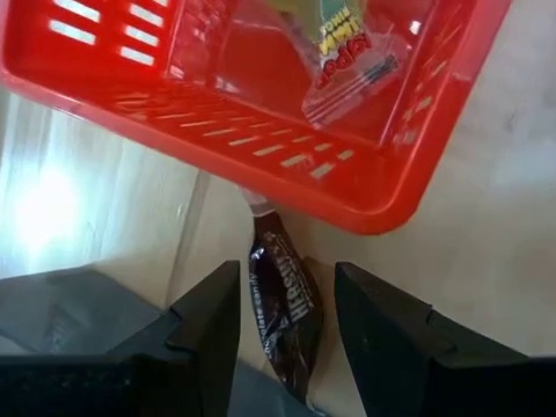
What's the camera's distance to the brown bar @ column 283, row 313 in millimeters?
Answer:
Roughly 121 millimeters
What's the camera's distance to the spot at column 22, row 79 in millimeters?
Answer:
Roughly 93 millimeters
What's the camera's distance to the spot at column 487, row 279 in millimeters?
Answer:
Roughly 115 millimeters
